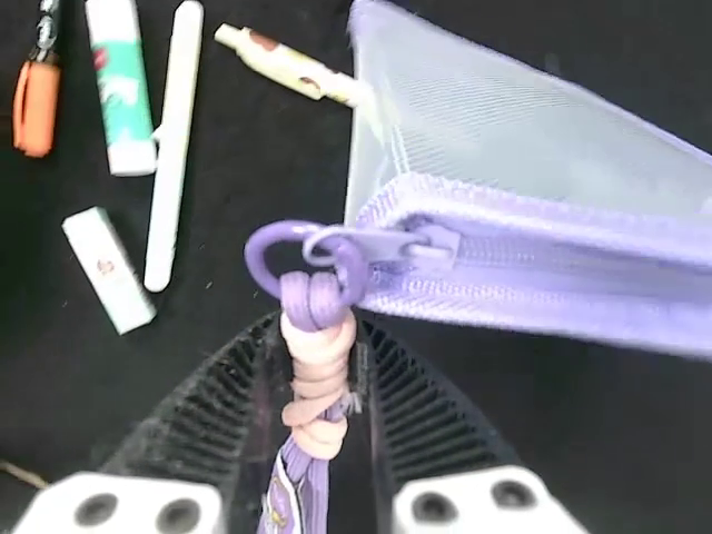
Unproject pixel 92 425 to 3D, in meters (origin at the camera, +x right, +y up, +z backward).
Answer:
(-0.132, -0.085, -0.260)

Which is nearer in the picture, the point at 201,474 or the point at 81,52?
the point at 201,474

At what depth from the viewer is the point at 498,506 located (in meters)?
0.075

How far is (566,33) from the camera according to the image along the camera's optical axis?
0.921 feet

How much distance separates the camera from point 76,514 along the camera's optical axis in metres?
0.072

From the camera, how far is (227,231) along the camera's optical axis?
0.866 ft

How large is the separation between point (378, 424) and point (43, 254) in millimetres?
225

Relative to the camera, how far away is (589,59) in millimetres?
285

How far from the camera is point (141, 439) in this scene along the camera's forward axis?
3.45 inches

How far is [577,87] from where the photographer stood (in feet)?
0.936

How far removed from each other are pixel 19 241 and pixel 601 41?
327mm

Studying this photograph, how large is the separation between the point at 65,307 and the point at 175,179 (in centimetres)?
8.5

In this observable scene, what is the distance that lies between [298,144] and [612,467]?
10.64 inches

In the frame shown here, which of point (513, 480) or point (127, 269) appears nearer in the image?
point (513, 480)

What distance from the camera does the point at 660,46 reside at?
0.292 m

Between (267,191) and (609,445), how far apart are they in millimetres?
255

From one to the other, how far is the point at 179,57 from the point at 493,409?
256mm

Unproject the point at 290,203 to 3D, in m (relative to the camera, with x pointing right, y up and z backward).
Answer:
(-0.031, 0.031, -0.268)

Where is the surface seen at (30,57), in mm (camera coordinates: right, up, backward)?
(-153, 97, -242)

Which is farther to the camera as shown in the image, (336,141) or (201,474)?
(336,141)

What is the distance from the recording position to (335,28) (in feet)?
0.873
